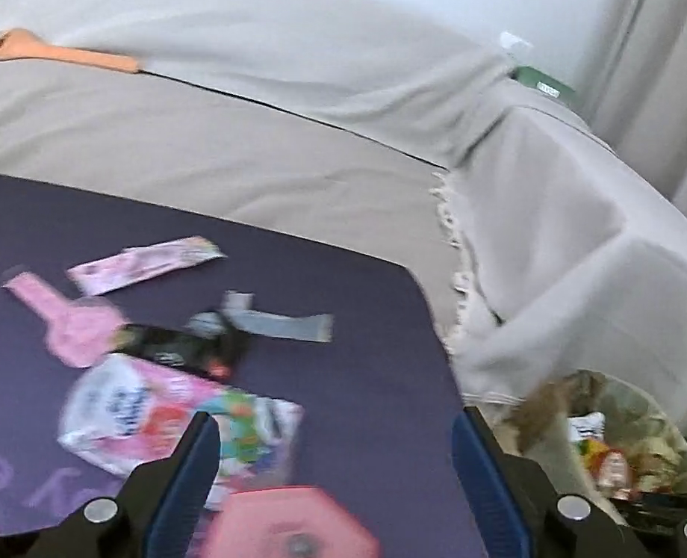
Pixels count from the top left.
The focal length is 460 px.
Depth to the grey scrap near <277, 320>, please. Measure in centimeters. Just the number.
27.1
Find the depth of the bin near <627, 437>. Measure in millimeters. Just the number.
393
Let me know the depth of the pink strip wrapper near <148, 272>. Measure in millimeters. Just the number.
298
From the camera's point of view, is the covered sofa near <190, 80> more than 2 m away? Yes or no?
no
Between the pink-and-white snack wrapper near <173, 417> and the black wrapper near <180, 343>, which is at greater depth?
black wrapper
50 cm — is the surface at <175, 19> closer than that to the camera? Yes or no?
no
